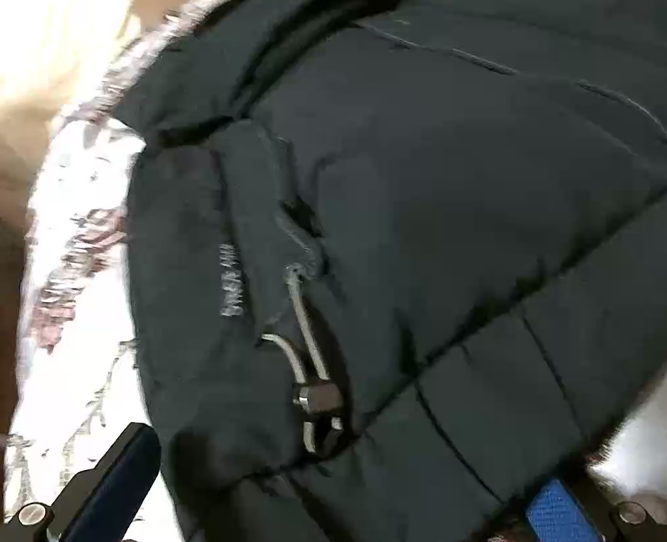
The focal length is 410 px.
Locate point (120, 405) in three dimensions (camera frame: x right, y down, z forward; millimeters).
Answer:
(-103, 62, 170)

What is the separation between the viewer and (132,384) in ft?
0.58

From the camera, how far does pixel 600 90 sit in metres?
0.14

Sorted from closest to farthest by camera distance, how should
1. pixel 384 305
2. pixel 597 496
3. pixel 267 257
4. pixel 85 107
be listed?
pixel 597 496 → pixel 384 305 → pixel 267 257 → pixel 85 107

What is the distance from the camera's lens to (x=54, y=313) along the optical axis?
0.25 meters

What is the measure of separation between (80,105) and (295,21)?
558 millimetres

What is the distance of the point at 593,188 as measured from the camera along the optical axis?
0.337 feet

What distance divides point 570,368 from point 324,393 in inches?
2.32

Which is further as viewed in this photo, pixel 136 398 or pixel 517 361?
pixel 136 398

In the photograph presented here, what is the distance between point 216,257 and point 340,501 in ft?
0.42

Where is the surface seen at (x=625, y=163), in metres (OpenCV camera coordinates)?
(0.094, -0.037, 0.106)

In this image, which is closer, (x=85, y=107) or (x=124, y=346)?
(x=124, y=346)

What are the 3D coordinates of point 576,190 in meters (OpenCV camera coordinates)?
(0.071, -0.025, 0.104)

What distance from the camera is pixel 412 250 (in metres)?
0.11

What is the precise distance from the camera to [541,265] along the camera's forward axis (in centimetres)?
9.5

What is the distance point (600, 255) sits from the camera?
3.54 inches

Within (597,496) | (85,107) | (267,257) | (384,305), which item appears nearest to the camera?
(597,496)

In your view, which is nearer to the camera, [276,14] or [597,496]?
[597,496]

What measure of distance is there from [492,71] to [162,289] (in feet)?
0.67

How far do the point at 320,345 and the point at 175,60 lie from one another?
0.41 m

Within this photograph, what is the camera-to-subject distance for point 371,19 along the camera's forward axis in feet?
1.00

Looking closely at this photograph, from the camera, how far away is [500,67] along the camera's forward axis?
0.19 metres

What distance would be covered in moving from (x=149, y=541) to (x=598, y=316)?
151mm
